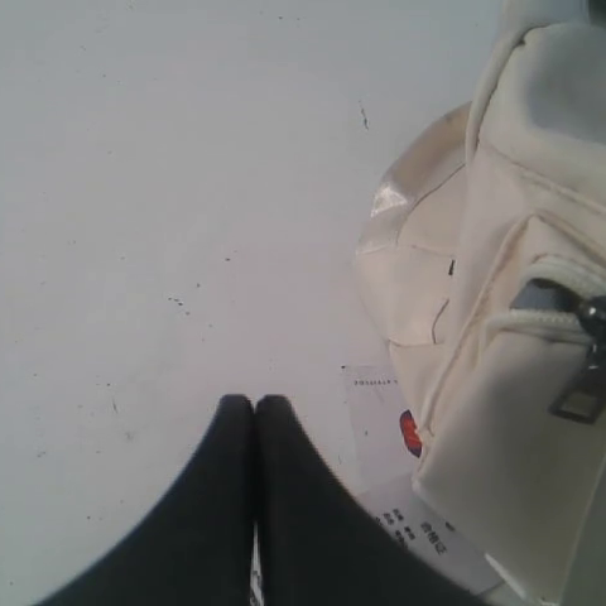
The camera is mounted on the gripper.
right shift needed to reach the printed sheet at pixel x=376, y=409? Yes.
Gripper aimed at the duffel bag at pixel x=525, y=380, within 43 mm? No.
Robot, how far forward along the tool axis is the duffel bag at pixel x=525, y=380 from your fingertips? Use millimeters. Roughly 30 mm.
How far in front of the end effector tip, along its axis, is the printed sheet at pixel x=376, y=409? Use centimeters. 13.4 cm from the fingertips.
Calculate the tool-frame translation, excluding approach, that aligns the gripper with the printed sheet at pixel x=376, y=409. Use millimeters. Move 56 mm right and 79 mm down.
